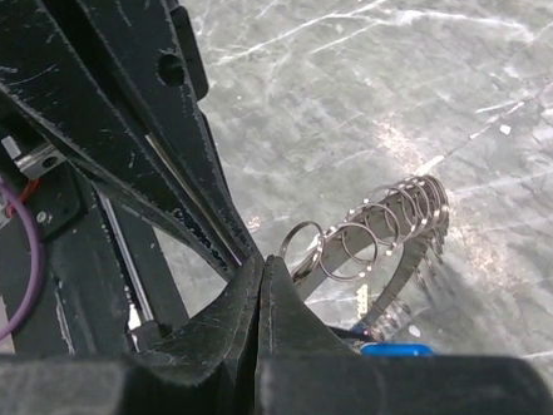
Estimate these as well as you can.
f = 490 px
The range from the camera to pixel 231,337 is 0.08 m.
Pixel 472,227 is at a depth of 0.31 m.
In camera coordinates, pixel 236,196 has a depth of 0.38 m.
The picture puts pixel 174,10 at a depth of 0.16 m.
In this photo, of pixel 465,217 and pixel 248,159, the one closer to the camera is pixel 465,217.
